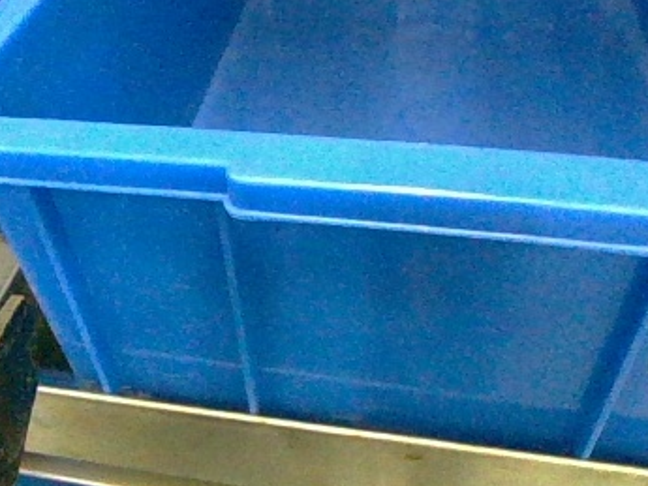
**What's the range from the camera to the spot at column 601, row 316? Use a full sentence.**
From where the picture was taken, the spot at column 601, row 316 is about 24.5 cm away.

**What's the range from the camera to the spot at column 100, row 374? Use a full sentence.**
From where the picture was taken, the spot at column 100, row 374 is about 32.0 cm away.

**What's the range from the camera to the spot at column 481, row 0? Use a full sentence.**
From where the picture was taken, the spot at column 481, row 0 is about 61.8 cm away.

